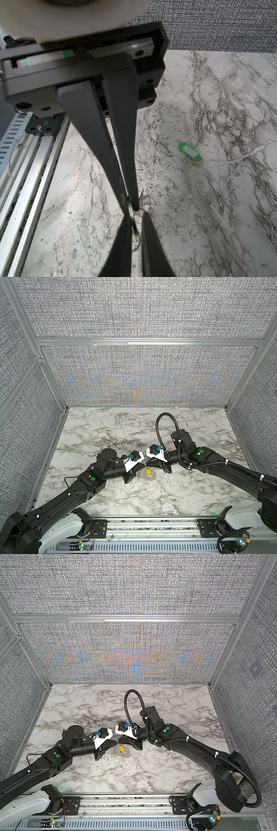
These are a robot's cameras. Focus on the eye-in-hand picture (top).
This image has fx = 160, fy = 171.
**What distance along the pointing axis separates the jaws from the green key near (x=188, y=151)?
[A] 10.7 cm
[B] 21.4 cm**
B

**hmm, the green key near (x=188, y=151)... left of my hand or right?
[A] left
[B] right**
B

